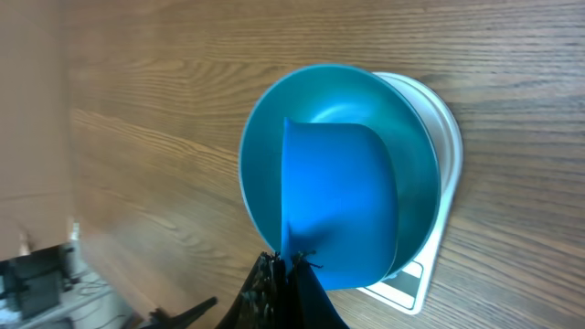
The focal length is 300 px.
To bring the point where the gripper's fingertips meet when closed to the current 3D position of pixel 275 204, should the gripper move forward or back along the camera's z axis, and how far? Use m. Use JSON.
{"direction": "forward", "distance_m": 0.192}

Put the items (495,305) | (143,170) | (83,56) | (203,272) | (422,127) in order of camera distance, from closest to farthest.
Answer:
(422,127) → (495,305) → (203,272) → (143,170) → (83,56)

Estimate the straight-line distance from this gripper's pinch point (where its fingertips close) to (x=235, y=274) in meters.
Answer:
0.389

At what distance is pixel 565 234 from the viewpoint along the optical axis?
224 millimetres

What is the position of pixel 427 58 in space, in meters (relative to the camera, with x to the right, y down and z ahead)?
(0.122, -0.093, 0.263)

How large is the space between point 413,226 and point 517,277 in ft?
0.390

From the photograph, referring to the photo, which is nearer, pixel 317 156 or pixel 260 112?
pixel 317 156

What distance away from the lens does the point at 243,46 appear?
384mm

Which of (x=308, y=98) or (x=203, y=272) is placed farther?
(x=203, y=272)

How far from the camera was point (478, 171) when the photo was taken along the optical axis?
251 millimetres

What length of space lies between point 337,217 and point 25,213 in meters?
0.907

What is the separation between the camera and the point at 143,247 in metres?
0.603

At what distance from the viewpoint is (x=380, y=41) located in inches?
11.20

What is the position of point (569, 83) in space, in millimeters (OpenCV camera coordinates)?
(201, -57, 212)

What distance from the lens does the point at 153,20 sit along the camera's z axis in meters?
0.492

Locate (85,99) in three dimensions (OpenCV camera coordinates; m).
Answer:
(-0.470, -0.147, 0.677)

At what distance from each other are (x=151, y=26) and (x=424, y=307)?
1.846ft

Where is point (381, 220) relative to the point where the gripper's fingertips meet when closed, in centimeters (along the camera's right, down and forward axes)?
(3.2, -1.5, 0.8)

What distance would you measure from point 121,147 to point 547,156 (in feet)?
2.172

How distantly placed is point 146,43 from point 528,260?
1.943ft

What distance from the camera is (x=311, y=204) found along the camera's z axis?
99mm

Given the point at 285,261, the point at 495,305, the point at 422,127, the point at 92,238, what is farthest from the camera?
the point at 92,238

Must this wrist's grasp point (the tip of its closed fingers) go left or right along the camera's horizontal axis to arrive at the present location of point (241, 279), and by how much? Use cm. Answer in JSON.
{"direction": "left", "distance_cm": 7.2}

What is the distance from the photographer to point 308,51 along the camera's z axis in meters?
0.331

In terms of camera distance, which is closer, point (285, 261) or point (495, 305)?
point (285, 261)

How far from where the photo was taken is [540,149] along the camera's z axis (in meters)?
0.226

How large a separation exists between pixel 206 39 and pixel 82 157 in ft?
1.689
